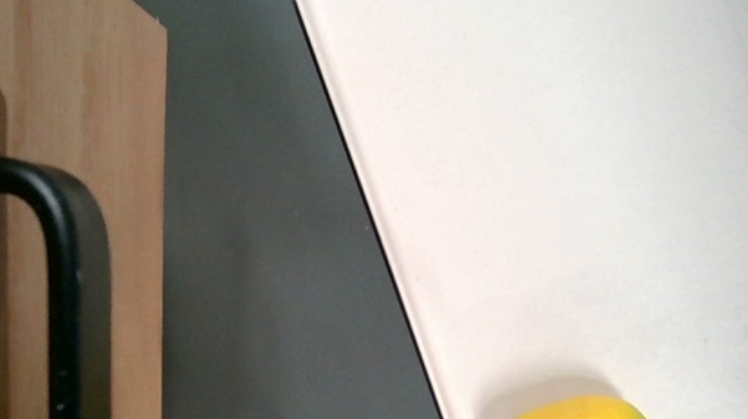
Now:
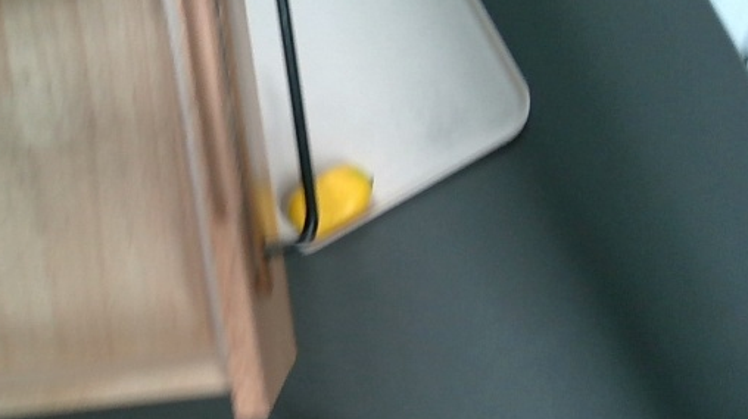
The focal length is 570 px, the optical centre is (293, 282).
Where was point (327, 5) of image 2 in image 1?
[630, 128]
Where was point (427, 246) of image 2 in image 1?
out of view
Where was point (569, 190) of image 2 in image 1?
out of view
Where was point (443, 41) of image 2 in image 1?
out of view
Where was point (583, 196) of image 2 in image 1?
out of view
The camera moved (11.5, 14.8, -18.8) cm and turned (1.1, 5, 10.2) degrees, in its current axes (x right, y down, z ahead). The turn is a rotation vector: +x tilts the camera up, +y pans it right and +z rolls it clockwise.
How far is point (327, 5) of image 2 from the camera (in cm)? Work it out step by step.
Match in image 1: (630, 128)
Lens distortion: small
With the camera's turn undone = (630, 128) rotated by (-1.1, -5, -10.2) degrees = (535, 96)
Shift in x = 535 - 327 = 208 px
Pixels from centre = 535 - 293 = 242 px
Depth = (focal length * move right - pixels from centre * move ahead) / shift = (570 * 11.5 - 242 * (-18.8)) / 208 = (6555 - (-4549.6)) / 208 = 11104.6 / 208 = 53.4 cm
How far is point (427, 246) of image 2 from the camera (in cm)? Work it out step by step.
Match in image 1: out of view, so can't triangulate
Estimated depth ≈ 54.1 cm
